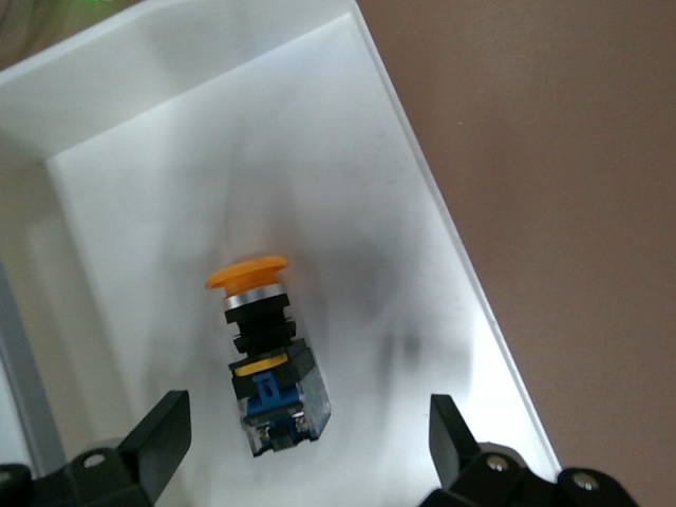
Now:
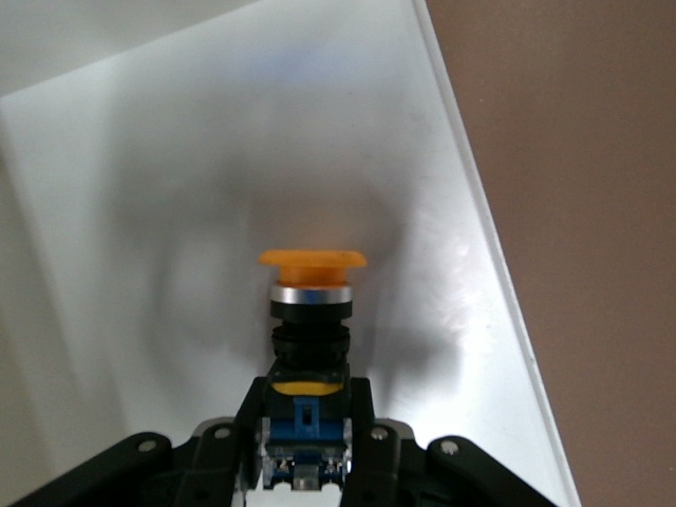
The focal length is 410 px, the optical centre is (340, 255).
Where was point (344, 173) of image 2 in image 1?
[324, 185]
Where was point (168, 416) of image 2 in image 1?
[190, 403]
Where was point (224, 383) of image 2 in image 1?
hidden
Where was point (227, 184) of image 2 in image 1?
[230, 203]
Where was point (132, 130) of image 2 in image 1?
[153, 167]
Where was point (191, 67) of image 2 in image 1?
[198, 113]
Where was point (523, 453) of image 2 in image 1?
[497, 413]
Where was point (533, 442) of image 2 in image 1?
[505, 402]
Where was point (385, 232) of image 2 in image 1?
[361, 231]
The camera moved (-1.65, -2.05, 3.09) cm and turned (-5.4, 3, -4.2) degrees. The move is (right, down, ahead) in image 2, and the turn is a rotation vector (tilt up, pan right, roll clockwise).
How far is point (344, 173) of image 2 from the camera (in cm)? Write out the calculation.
Match in image 1: (324, 185)
Lens distortion: small
Without the rotation = (324, 185) rotated by (5.4, -3, 4.2) degrees = (309, 142)
Shift in x = 309 - 344 = -35 px
Pixels from centre = 309 - 340 = -31 px
Depth = (focal length · move right - pixels from centre · move ahead) / shift = (410 · (-1.65) - (-31) · 3.09) / (-35) = (-676.5 - (-95.79)) / (-35) = -580.71 / (-35) = 16.6 cm
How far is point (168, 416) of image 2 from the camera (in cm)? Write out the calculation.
Match in image 1: (190, 403)
Lens distortion: small
Without the rotation = (190, 403) rotated by (5.4, -3, 4.2) degrees = (161, 351)
Shift in y = 351 - 416 = -65 px
Pixels from centre = 351 - 255 = 96 px
Depth = (focal length · move down - pixels from centre · move ahead) / shift = (410 · (-2.05) - 96 · 3.09) / (-65) = (-840.5 - 296.64) / (-65) = -1137.14 / (-65) = 17.5 cm
